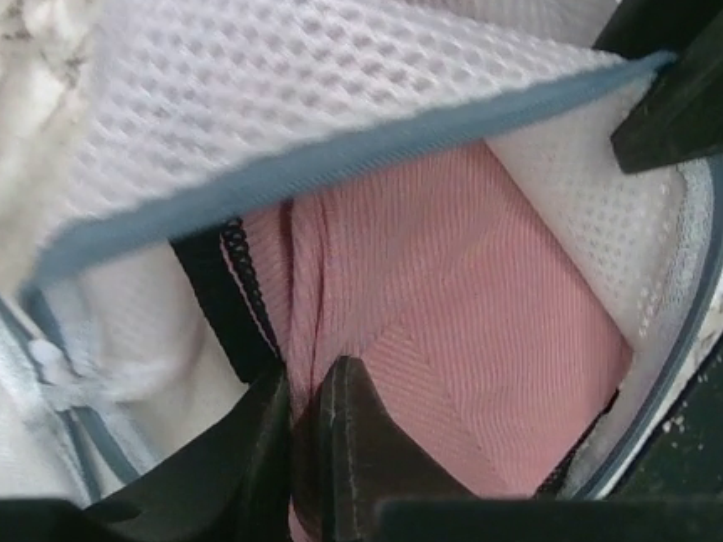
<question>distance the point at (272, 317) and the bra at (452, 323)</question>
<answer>It comes to 1.7 in.</answer>
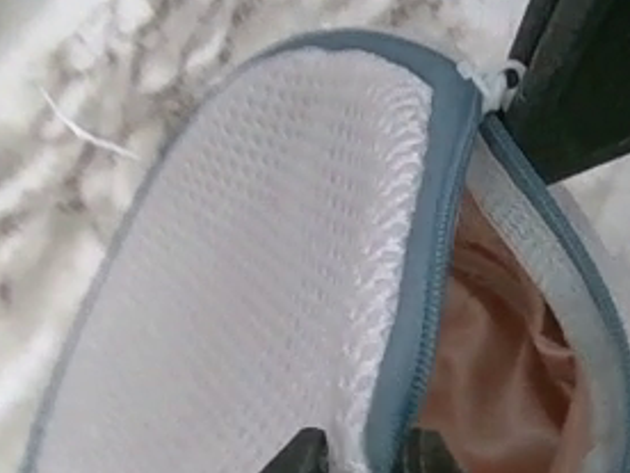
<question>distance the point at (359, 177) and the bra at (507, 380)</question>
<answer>It comes to 1.8 in.</answer>
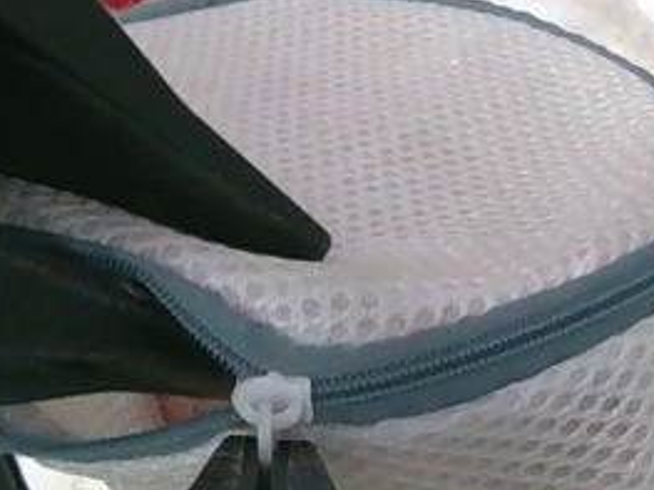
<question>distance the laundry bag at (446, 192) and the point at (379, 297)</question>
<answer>It comes to 1.1 in.</answer>
